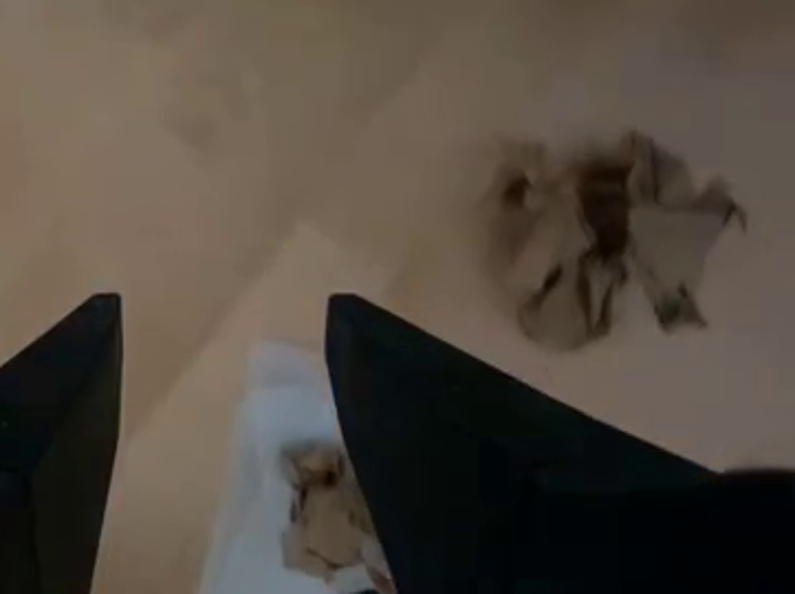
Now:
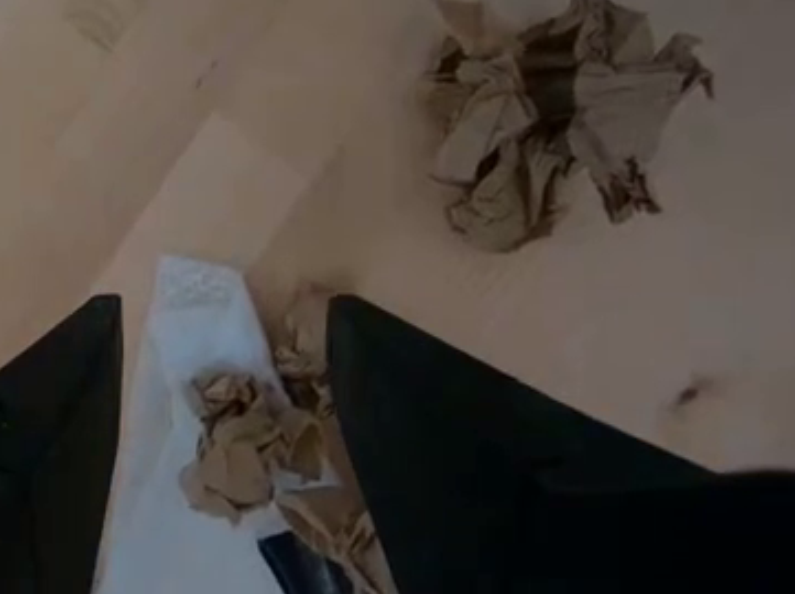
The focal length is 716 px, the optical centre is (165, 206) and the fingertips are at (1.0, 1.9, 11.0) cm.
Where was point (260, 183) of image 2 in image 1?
[345, 279]
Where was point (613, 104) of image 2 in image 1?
[663, 238]
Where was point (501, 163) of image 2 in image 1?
[563, 277]
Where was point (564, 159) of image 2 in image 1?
[619, 275]
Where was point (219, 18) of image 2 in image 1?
[308, 137]
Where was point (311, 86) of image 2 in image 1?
[391, 202]
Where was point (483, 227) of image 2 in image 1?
[549, 330]
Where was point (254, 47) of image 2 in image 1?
[339, 165]
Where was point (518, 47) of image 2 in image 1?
[577, 180]
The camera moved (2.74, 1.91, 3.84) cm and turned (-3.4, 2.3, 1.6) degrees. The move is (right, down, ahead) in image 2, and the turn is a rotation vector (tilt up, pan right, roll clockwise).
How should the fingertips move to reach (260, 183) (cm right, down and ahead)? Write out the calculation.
In image 1: (345, 279)
Lens distortion: small
Corrected for the turn = (345, 279) rotated by (3.4, -2.3, -1.6) degrees = (315, 231)
Parallax in x = 315 - 260 = 55 px
Pixels from centre = 315 - 165 = 150 px
Depth = (focal length * move right - pixels from centre * move ahead) / parallax = (716 * 2.74 - 150 * 3.84) / 55 = (1961.84 - 576) / 55 = 1385.84 / 55 = 25.2 cm
Right of the camera = (x - centre x) * depth / focal length = (260 - 165) * 25.2 / 716 = 3.3 cm
Down from the camera = (y - centre y) * depth / focal length = (183 - 206) * 25.2 / 716 = -0.8 cm
Offset = (right, down, depth) - fingertips = (3.3, -0.8, 25.2) - (1.0, 1.9, 11.0) = (2.3, -2.7, 14.2) cm
Between the fingers? no
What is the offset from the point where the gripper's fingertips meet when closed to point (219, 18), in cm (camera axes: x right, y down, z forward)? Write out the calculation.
In image 1: (308, 137)
Lens distortion: small
Corrected for the turn = (308, 137) rotated by (3.4, -2.3, -1.6) degrees = (277, 91)
Parallax in y = 91 - 18 = 73 px
Pixels from centre = 91 - 206 = -115 px
Depth = (focal length * move down - pixels from centre * move ahead) / parallax = (716 * 1.91 - (-115) * 3.84) / 73 = (1367.56 - (-441.6)) / 73 = 1809.16 / 73 = 24.8 cm
Right of the camera = (x - centre x) * depth / focal length = (219 - 165) * 24.8 / 716 = 1.9 cm
Down from the camera = (y - centre y) * depth / focal length = (18 - 206) * 24.8 / 716 = -6.5 cm
Offset = (right, down, depth) - fingertips = (1.9, -6.5, 24.8) - (1.0, 1.9, 11.0) = (0.9, -8.4, 13.8) cm
Between the fingers? no
